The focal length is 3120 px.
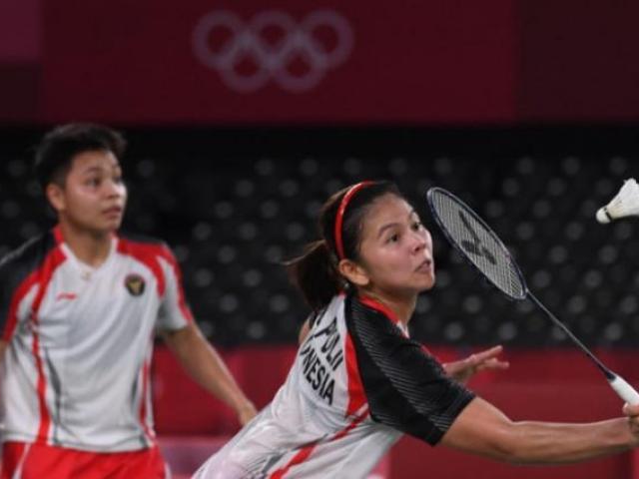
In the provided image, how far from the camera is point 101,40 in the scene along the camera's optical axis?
47.8ft

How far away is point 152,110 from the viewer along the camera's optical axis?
47.6 ft

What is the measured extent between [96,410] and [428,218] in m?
6.85

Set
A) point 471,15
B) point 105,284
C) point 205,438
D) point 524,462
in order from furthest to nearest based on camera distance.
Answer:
1. point 471,15
2. point 205,438
3. point 105,284
4. point 524,462

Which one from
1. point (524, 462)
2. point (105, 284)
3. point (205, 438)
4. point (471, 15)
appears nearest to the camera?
point (524, 462)

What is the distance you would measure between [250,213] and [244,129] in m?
0.43

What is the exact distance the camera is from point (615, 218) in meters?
4.98

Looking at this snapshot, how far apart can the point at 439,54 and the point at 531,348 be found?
1499 millimetres

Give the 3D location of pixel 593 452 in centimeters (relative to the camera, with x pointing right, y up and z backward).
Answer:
(40, -31, -459)

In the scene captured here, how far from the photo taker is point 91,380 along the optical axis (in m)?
6.89

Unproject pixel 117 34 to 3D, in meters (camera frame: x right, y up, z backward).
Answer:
(-0.94, 0.96, -14.55)

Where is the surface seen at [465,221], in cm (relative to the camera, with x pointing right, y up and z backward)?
(24, 3, -520)

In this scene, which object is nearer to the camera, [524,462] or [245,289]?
[524,462]

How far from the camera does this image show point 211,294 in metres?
14.6

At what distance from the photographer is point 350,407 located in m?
5.05

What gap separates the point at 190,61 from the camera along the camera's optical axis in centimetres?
1448

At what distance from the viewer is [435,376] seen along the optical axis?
15.9ft

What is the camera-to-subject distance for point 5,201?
1490 cm

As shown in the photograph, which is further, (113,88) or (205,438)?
(113,88)

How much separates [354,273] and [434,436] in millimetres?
444

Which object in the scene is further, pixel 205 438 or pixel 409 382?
pixel 205 438

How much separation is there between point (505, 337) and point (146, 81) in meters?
2.08

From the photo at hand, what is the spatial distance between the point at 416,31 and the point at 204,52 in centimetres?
101
